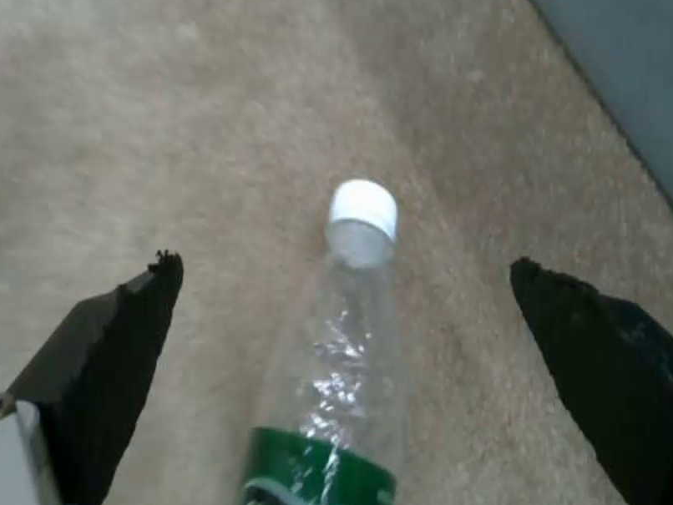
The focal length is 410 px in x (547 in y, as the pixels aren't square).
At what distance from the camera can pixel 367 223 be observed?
7.65 inches

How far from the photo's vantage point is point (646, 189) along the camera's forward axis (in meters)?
0.245

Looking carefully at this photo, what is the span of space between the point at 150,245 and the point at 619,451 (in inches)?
8.09

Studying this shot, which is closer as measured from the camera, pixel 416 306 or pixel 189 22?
pixel 416 306

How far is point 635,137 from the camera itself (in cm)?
24.0

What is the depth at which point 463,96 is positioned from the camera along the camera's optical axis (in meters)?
0.263

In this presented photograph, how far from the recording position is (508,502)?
194 mm

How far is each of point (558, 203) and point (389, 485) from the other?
0.171 m

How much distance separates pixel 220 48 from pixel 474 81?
0.533 feet

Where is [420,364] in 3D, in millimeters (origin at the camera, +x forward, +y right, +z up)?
(209, 43, -43)

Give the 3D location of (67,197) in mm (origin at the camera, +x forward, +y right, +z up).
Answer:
(214, -148, 23)

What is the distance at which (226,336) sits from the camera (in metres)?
0.203

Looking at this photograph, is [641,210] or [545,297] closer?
[545,297]

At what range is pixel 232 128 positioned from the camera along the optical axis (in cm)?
23.9

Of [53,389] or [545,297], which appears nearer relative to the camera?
[53,389]

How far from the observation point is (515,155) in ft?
0.832

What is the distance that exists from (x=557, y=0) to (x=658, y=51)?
61 millimetres
